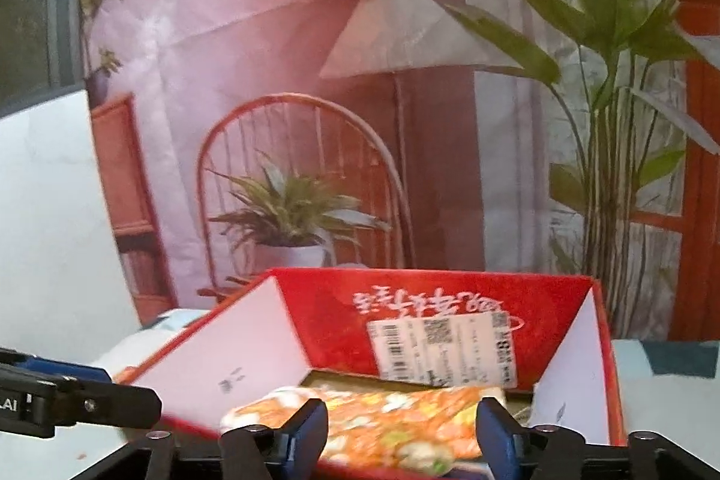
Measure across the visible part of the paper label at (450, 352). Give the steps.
Real span ≈ 13.0 cm
Edge pixels: (376, 358), (513, 348)
Apparent span = √((513 − 376)² + (358 − 348)²) = 137 px
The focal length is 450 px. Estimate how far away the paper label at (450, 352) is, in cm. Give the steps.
Distance from the camera = focal length × real span / apparent span = 450 × 13.0 / 137 = 42.7 cm
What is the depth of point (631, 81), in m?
0.46
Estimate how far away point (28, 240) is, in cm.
88.0
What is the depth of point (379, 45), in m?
0.54
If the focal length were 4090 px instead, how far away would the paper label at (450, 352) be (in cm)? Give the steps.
Distance from the camera = focal length × real span / apparent span = 4090 × 13.0 / 137 = 388.1 cm
